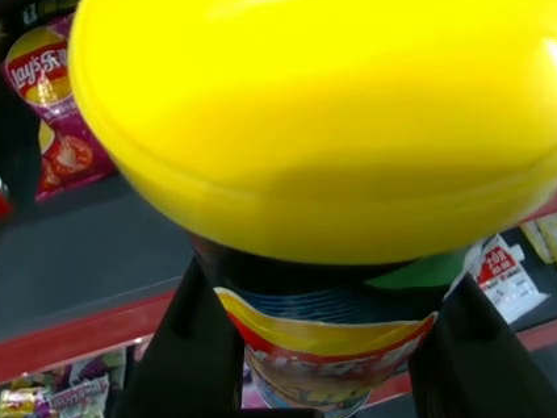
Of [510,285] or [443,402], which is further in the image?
[510,285]

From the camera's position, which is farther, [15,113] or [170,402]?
[15,113]

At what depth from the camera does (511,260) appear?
754 mm

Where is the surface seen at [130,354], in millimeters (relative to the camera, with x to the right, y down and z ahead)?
(-265, 262, 764)

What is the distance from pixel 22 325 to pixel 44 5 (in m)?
0.32

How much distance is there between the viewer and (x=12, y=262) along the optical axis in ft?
1.43

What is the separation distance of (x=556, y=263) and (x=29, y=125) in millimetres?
881

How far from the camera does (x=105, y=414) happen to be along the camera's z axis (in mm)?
693

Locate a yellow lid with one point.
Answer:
(352, 115)

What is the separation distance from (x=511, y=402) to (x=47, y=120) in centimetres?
48.8

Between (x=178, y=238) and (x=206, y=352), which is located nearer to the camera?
(x=206, y=352)

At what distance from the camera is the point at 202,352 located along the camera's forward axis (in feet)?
0.25

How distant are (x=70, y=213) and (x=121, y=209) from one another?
0.199 ft

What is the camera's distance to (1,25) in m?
0.45

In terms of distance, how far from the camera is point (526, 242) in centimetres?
80.3

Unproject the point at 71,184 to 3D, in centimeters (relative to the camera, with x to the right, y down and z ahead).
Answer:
(-23.7, -2.7, 49.6)

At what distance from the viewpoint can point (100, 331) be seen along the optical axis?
1.233 ft

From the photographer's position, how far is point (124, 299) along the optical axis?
14.83 inches
